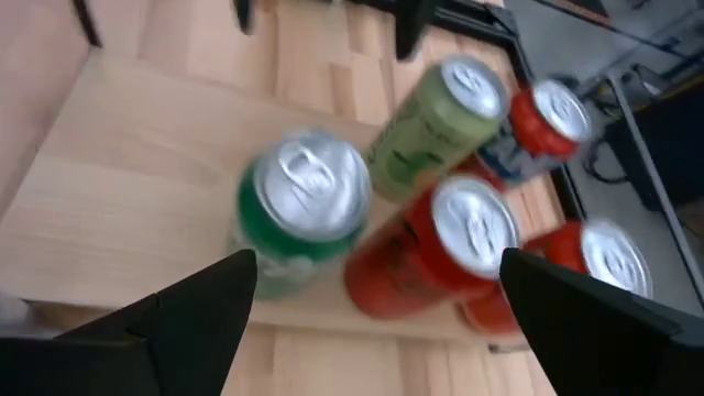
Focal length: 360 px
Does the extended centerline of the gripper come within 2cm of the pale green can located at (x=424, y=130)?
nope
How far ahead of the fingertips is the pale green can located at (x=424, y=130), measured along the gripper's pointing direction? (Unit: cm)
15.4cm
